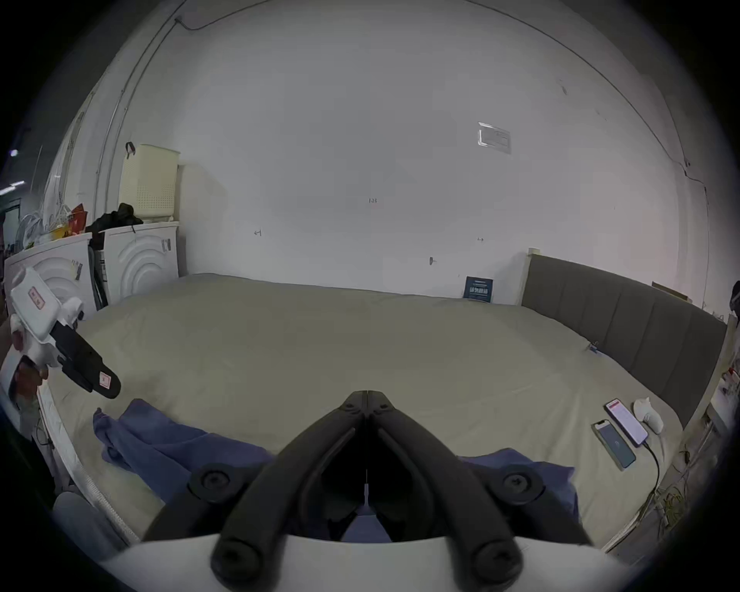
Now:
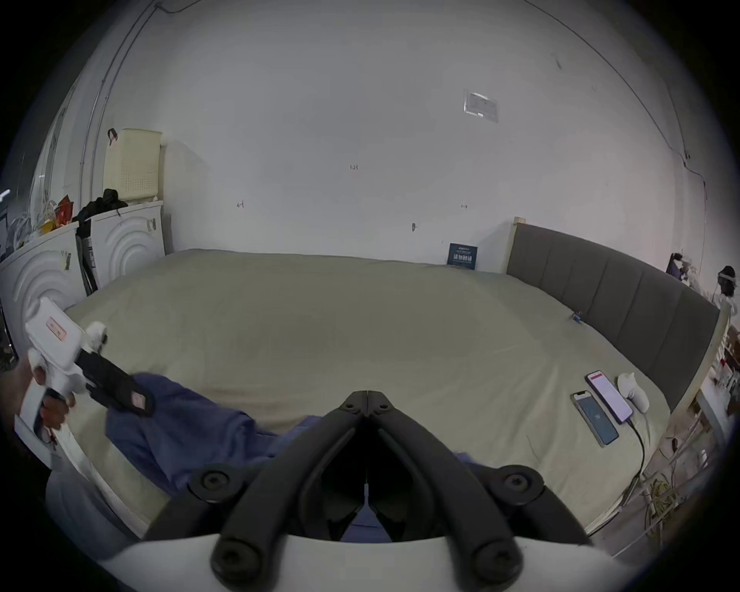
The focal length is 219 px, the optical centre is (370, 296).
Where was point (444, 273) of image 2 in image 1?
[461, 306]
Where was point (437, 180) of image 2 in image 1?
[453, 213]
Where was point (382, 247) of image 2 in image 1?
[399, 280]
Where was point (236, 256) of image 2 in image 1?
[251, 283]
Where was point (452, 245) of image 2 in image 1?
[469, 278]
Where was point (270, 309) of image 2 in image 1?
[294, 346]
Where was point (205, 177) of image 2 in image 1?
[222, 201]
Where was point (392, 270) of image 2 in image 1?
[411, 305]
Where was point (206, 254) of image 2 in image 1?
[221, 279]
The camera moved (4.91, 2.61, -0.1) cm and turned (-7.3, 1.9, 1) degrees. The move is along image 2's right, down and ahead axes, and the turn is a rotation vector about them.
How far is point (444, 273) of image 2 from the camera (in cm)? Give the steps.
In image 1: (461, 306)
Lens distortion: small
With the camera's turn undone = (461, 306) rotated by (7.3, -1.9, -1) degrees = (453, 277)
Disparity in x = 453 - 444 = 9 px, too small to triangulate
Estimated depth ≈ 94.1 cm
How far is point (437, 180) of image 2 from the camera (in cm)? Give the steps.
In image 1: (453, 213)
Lens distortion: too large to triangulate
Estimated depth ≈ 99.7 cm
